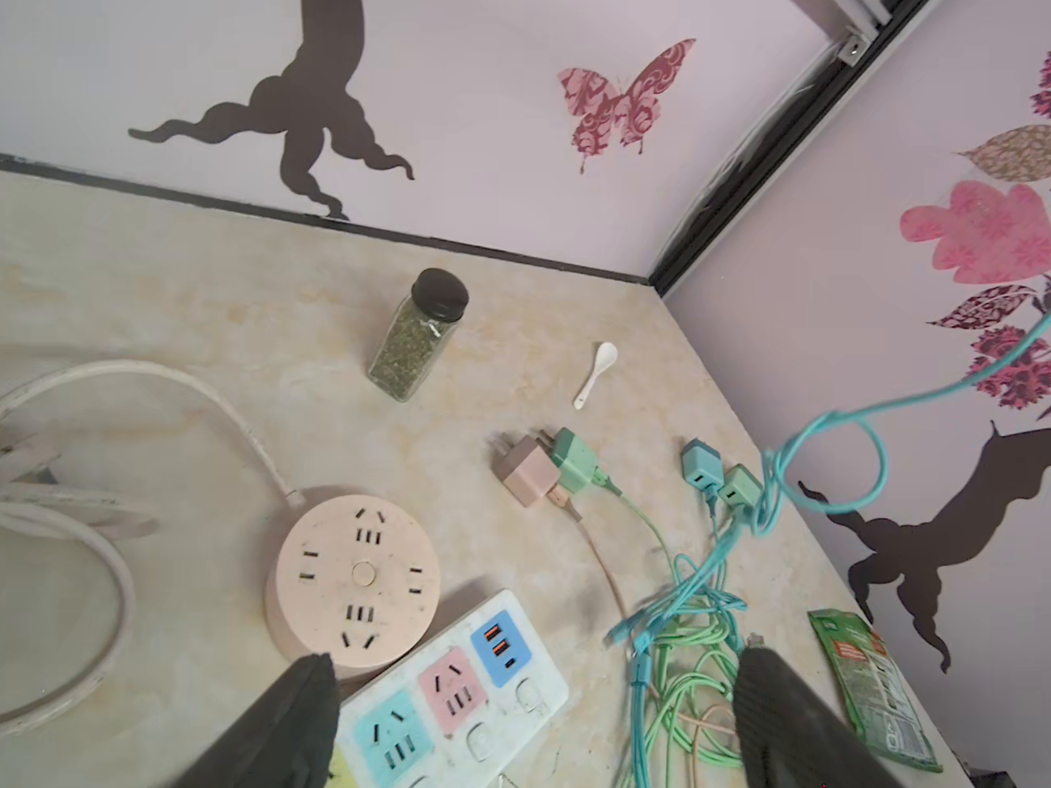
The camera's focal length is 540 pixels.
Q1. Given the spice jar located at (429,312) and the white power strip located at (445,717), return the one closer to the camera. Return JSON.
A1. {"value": "white power strip"}

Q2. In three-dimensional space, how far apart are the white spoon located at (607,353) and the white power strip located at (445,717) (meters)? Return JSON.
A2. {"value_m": 0.442}

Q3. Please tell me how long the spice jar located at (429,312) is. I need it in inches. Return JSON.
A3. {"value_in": 4.3}

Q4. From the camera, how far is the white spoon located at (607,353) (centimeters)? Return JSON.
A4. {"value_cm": 67.1}

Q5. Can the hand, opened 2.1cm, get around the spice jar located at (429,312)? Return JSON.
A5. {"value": false}

